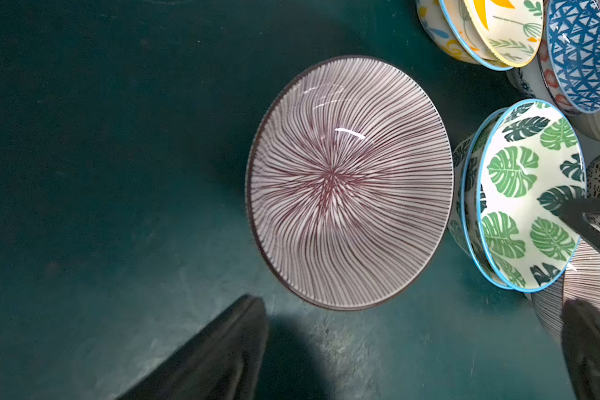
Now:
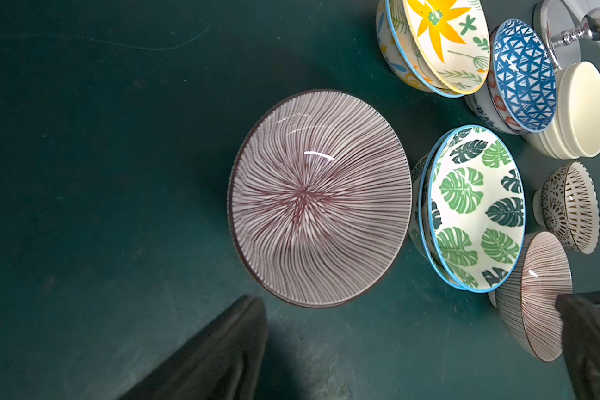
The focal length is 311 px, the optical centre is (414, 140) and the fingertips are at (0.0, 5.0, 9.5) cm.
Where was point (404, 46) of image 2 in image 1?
[449, 7]
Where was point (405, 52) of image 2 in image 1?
[450, 14]
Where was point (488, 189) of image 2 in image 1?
[543, 173]
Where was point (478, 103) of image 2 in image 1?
[523, 78]
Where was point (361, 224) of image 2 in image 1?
[394, 211]
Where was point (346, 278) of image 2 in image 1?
[378, 273]
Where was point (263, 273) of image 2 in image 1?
[286, 265]
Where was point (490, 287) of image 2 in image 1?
[538, 287]
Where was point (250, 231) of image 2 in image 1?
[273, 217]
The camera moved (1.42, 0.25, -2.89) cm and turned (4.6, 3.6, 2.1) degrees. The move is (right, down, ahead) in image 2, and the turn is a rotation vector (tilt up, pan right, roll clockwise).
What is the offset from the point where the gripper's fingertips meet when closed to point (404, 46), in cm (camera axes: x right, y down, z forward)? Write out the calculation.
Same point in image 1: (449, 7)
Lens distortion: small
With the camera's turn undone = (449, 7) rotated by (-4.6, -3.6, -2.1) degrees = (424, 35)
Parallax in x = 424 − 404 = 20 px
Pixels from centre = 424 − 414 = 10 px
Depth = (focal length × move right − pixels from centre × move ahead) ÷ parallax = (311 × 1.42 − 10 × (-2.89)) ÷ 20 = (441.62 − (-28.9)) ÷ 20 = 470.52 ÷ 20 = 23.5 cm
Right of the camera ≈ -0.7 cm
Down from the camera ≈ -6.6 cm
From the fingertips = (right, down, depth) − fingertips = (-0.7, -6.6, 23.5) − (0.0, 5.0, 9.5) = (-0.7, -11.6, 14.0) cm
Between the fingers? no
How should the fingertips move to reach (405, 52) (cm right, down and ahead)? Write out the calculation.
Same point in image 1: (450, 14)
Lens distortion: small
With the camera's turn undone = (450, 14) rotated by (-4.6, -3.6, -2.1) degrees = (426, 42)
Parallax in x = 426 − 405 = 21 px
Pixels from centre = 426 − 414 = 12 px
Depth = (focal length × move right − pixels from centre × move ahead) ÷ parallax = (311 × 1.42 − 12 × (-2.89)) ÷ 21 = (441.62 − (-34.68)) ÷ 21 = 476.3 ÷ 21 = 22.7 cm
Right of the camera ≈ -0.6 cm
Down from the camera ≈ -6.0 cm
From the fingertips = (right, down, depth) − fingertips = (-0.6, -6.0, 22.7) − (0.0, 5.0, 9.5) = (-0.6, -11.0, 13.2) cm
Between the fingers? no
